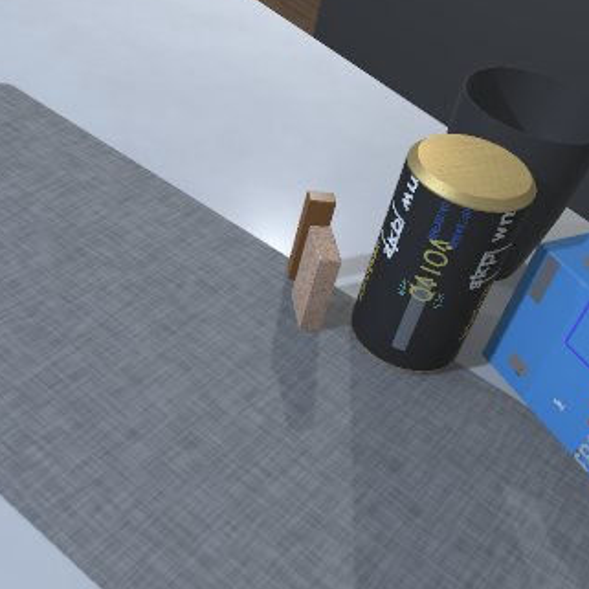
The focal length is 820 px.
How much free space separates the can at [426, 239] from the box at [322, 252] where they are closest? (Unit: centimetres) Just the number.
1.9
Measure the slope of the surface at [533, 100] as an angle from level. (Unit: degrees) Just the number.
88
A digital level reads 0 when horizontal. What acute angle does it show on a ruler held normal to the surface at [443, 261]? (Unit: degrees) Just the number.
0
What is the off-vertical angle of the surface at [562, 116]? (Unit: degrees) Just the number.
2
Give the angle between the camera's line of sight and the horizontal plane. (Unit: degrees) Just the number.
40
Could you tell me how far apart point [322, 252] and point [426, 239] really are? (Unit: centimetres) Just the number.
6.3
